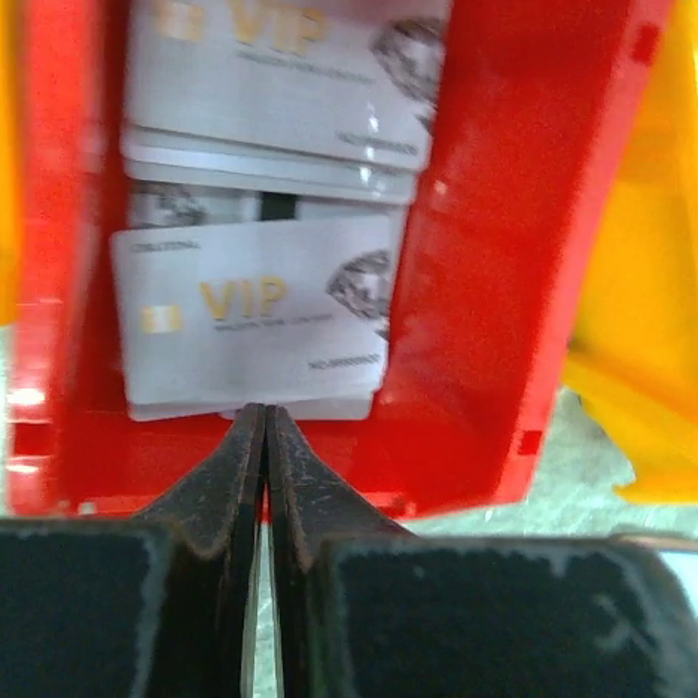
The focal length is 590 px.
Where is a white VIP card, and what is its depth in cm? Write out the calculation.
Position in the image: (323, 69)
Edges: (131, 39), (439, 78)
Span in pixels = sqrt((439 - 131)^2 + (78 - 39)^2) = 310 px
True span ≈ 8.7 cm
Distance = focal length * true span / span in pixels = 590 * 8.7 / 310 = 16.6 cm
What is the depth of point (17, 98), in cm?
13.5
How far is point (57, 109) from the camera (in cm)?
10.2
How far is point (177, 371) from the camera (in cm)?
18.9
